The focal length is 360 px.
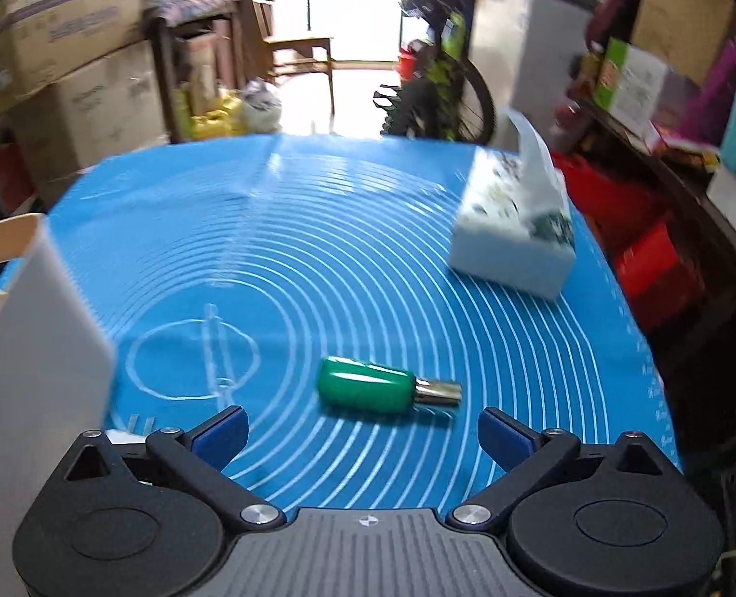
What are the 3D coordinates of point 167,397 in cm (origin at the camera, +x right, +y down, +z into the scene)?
(-12.7, 6.0, 19.6)

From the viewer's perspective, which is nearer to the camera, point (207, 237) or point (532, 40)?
point (207, 237)

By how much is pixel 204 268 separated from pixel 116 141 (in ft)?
2.70

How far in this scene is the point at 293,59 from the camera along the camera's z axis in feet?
5.87

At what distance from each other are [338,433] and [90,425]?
0.15 m

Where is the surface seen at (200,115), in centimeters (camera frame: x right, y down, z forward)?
(-66.8, -75.4, 120.4)

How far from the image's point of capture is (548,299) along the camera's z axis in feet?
0.83

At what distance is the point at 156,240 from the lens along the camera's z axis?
30.0cm

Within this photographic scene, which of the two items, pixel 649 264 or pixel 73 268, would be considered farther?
pixel 649 264

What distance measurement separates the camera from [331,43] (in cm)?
142.4

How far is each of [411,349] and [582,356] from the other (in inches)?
4.94

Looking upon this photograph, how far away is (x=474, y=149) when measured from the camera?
1.411ft

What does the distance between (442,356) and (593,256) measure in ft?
0.67

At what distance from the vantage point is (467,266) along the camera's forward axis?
26.2 cm

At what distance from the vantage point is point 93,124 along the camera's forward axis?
2.048 ft

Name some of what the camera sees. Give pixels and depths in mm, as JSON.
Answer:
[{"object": "white tissue pack", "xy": [515, 230], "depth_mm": 231}, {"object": "blue mat", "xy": [370, 259], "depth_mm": 280}]

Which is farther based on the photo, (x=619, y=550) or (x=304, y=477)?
(x=304, y=477)

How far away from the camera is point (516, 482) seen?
0.211 feet
